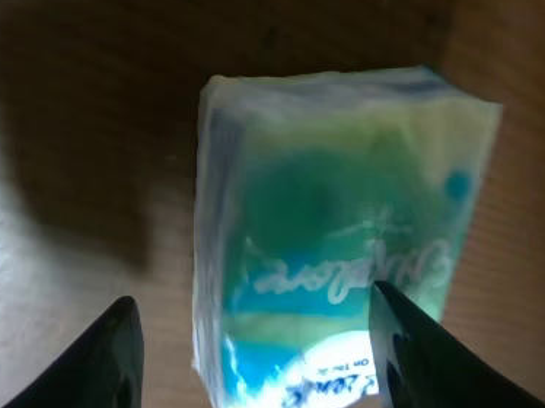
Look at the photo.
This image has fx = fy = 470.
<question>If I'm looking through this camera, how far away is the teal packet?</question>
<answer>about 7.9 cm</answer>
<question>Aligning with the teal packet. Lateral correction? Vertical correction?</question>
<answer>right: 1.7 cm, up: 3.9 cm</answer>
